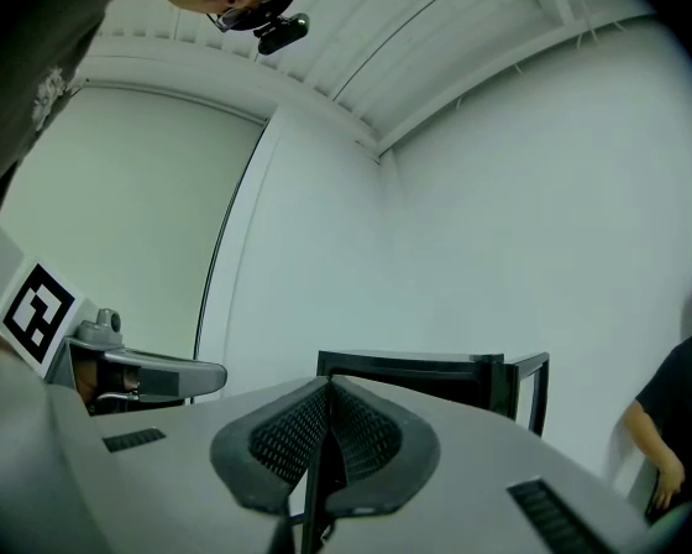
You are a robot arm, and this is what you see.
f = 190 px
Of the fridge at column 428, row 372 and the point at column 405, row 228, which is a longer way from the camera?
The point at column 405, row 228 is the more distant one.

Of the point at column 496, row 275 and the point at column 325, row 139, which is a longer way from the camera?
The point at column 325, row 139 is the more distant one.

Of the point at column 382, row 298 and the point at column 454, row 313, which is a longer way from the camera?
The point at column 382, row 298 is the more distant one.

Range to the point at column 188, row 199 (cm)?
81cm.

Give me the direct distance from the fridge at column 428, row 372 to the point at column 211, row 229. Use cm.
Approximately 113cm.

is the point at column 211, row 229 closer than 40cm to the camera
Write 1 for yes and 0 for no.
0

How much distance lies between the point at column 454, row 313 and the point at column 188, row 199, point to point (cm)?
About 158cm, straight-line.

